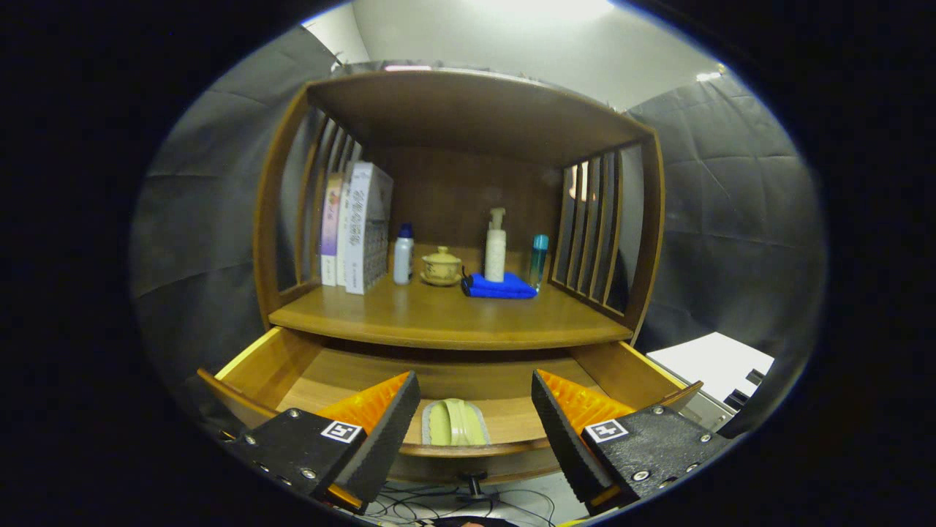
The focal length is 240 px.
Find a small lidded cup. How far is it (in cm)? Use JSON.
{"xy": [442, 266], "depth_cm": 46.1}
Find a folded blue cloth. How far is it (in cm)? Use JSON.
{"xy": [499, 287], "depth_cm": 44.5}
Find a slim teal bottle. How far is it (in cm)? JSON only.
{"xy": [539, 260], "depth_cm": 52.3}
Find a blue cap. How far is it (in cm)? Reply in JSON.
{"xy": [406, 231], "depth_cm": 44.0}
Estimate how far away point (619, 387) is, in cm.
27.0
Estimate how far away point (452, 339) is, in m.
0.27
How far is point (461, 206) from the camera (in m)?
0.56
